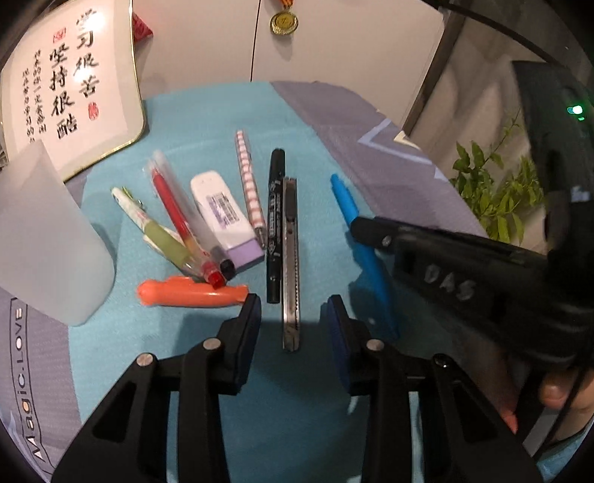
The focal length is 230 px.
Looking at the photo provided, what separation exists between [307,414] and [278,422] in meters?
0.016

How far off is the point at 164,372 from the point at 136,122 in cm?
24.7

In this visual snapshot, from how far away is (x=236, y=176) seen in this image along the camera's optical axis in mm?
182

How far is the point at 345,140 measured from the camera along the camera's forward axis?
0.241m

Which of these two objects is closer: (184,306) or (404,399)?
(404,399)

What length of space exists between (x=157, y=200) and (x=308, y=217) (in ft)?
0.394

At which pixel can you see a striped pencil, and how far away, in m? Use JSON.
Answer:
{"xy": [249, 186], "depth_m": 0.166}

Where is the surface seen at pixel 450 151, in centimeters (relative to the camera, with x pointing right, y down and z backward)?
(52.6, -31.1, -61.8)

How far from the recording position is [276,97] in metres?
0.286

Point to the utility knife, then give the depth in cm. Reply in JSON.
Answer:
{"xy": [291, 257], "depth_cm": 14.3}

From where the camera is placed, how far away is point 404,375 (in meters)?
0.058

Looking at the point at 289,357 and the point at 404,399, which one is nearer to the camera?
the point at 404,399

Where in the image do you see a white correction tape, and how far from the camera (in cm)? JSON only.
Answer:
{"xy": [225, 216], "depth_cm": 13.9}

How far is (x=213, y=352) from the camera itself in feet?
0.230

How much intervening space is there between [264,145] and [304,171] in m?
0.052

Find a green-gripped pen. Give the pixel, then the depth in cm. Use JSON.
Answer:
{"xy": [150, 223], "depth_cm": 12.4}

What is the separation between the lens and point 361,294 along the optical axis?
14.1 cm

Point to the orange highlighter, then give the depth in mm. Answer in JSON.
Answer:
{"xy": [191, 293], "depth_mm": 112}

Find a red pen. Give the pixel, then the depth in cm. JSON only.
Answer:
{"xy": [176, 212], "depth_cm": 13.5}

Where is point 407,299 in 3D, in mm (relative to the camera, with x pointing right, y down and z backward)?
(77, 40, -143)

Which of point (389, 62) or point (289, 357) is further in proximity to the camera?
point (389, 62)

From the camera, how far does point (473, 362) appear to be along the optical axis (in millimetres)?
117

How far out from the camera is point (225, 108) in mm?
249
